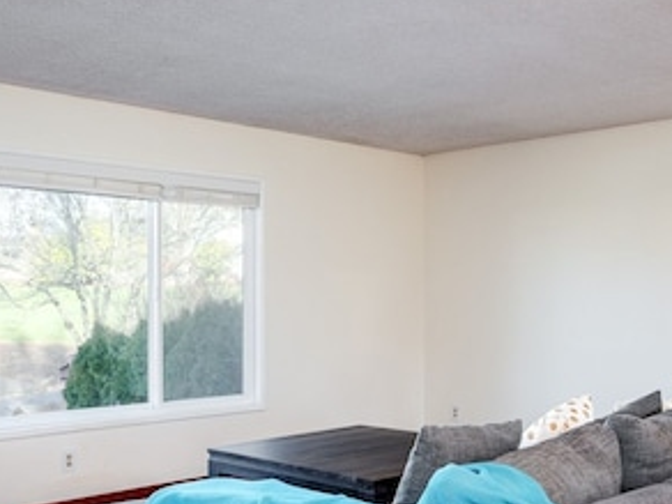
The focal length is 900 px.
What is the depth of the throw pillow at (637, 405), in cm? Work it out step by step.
Endpoints: (609, 417), (662, 393)
True span ~ 19.1 cm
Apparent span = sqrt((662 - 609)**2 + (417 - 393)**2) = 58 px
Distance = focal length * true span / apparent span = 900 * 19.1 / 58 = 296.4 cm
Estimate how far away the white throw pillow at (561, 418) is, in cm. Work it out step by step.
Endpoints: (520, 436), (594, 404)
True span ~ 26.8 cm
Apparent span = sqrt((594 - 520)**2 + (436 - 404)**2) = 81 px
Distance = focal length * true span / apparent span = 900 * 26.8 / 81 = 297.8 cm
